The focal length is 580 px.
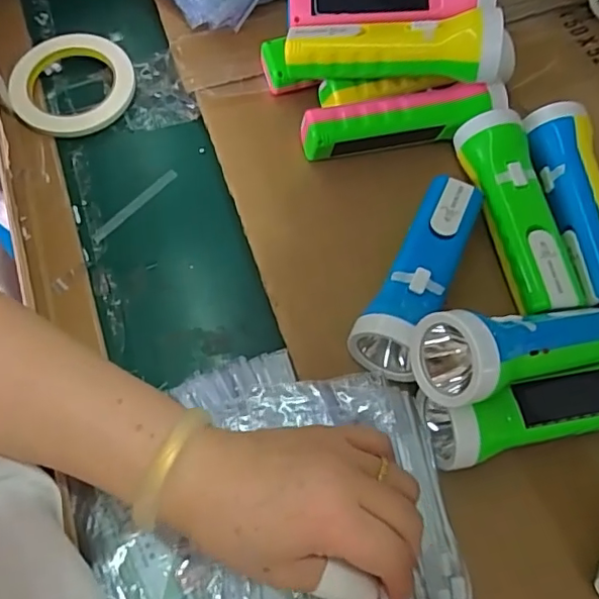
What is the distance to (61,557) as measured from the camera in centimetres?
30.2

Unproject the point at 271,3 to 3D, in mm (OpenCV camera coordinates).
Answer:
(-26, -275, 525)

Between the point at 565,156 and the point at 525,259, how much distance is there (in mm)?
94

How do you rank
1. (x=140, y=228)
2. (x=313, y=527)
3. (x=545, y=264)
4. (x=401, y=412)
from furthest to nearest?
(x=140, y=228) → (x=545, y=264) → (x=401, y=412) → (x=313, y=527)

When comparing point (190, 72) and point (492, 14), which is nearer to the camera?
point (492, 14)

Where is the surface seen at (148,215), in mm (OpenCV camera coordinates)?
(-127, -71, 478)

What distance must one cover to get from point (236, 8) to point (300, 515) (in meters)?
0.454

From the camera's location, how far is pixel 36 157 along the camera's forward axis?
19.39 inches

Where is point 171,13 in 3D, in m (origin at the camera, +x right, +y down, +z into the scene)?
(-0.122, -0.271, 0.533)

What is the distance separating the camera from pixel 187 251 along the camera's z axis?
458mm

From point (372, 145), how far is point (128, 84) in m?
0.228

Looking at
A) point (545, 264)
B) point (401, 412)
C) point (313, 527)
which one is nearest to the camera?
point (313, 527)

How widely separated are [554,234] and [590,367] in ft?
0.323

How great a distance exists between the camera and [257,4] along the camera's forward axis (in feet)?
1.723

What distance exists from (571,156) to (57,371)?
39.5 centimetres

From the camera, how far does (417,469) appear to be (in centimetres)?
34.0

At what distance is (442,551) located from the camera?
1.078 ft

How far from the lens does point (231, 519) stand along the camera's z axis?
0.880 ft

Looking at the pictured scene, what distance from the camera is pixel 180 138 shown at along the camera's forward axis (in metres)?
0.501

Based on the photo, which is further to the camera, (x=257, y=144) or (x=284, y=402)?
(x=257, y=144)

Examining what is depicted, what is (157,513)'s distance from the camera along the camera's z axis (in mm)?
284

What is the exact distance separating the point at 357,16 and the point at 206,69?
142 mm

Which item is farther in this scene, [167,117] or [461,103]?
[167,117]
